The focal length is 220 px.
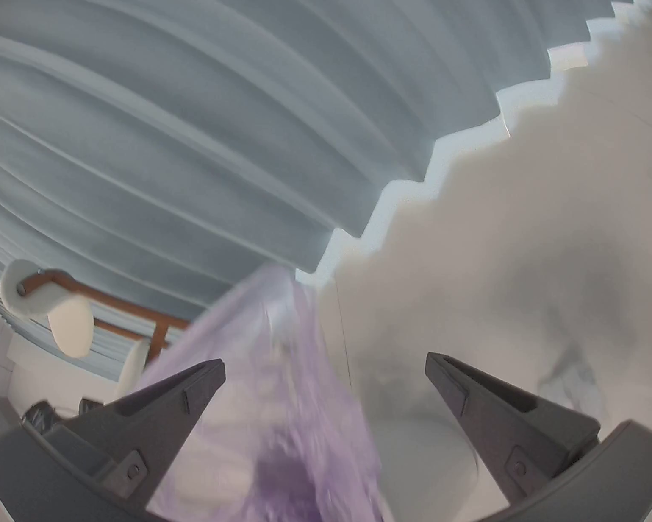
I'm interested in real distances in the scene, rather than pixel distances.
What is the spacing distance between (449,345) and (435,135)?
1.527 feet

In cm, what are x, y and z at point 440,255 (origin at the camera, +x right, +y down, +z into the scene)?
(24.0, -1.1, 42.9)

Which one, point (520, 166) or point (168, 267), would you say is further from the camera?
point (168, 267)

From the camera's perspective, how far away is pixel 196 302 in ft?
2.424

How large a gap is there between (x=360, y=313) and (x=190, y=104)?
574 mm

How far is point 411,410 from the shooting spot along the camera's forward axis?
0.330 meters

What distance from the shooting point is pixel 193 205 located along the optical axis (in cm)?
45.7

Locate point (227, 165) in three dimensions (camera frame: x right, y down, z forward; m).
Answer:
(-0.226, -0.216, 0.451)

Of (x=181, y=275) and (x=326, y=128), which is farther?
(x=181, y=275)

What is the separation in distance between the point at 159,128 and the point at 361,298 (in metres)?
0.615

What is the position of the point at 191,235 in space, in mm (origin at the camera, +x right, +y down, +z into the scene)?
(-382, -71, 566)

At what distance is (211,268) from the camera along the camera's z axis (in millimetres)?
625

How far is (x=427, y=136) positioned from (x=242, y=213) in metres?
0.488

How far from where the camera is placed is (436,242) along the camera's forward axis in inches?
17.58

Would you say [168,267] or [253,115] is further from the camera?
[168,267]

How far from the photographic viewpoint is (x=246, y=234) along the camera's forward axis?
0.546 meters

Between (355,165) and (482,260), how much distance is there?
35.4cm

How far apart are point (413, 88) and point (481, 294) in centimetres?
42.3

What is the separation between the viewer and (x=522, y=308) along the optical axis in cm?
27.3

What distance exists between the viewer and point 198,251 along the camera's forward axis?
59.2 centimetres

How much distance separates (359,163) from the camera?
0.500 meters
